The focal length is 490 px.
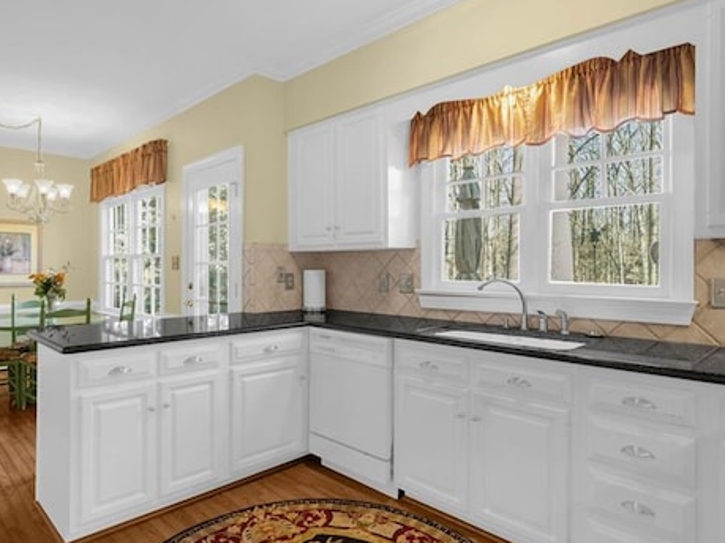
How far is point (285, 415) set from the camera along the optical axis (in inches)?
124

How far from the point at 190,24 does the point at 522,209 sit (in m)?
2.42

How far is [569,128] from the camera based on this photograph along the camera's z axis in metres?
2.52

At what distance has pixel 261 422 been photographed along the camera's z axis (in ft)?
9.87

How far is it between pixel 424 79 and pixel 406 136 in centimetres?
40

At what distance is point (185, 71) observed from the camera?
12.7 ft

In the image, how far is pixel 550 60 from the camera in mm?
2528

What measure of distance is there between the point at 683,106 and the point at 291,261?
2.73m

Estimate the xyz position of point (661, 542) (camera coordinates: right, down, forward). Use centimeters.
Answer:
(110, 100, 188)

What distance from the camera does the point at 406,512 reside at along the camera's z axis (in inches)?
104

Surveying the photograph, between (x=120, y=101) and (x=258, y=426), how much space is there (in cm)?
340

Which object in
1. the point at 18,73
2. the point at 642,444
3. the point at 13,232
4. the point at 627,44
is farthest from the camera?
the point at 13,232

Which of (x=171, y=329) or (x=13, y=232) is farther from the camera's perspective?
(x=13, y=232)

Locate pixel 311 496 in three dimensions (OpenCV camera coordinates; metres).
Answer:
(-0.30, 1.29, 2.79)

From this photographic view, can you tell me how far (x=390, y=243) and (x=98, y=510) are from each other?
2.19 metres

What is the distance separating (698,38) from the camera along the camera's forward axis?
2.08m

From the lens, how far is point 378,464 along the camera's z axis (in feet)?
9.30

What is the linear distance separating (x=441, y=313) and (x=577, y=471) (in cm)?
135

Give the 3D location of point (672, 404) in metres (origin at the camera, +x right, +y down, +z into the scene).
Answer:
(1.12, 0.49, 1.85)

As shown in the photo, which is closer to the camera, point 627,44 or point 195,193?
point 627,44

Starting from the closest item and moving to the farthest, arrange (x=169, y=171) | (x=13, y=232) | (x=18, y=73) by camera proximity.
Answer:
(x=18, y=73) < (x=169, y=171) < (x=13, y=232)

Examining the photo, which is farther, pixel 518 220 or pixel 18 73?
pixel 18 73

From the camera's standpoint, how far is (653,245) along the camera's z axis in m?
2.49
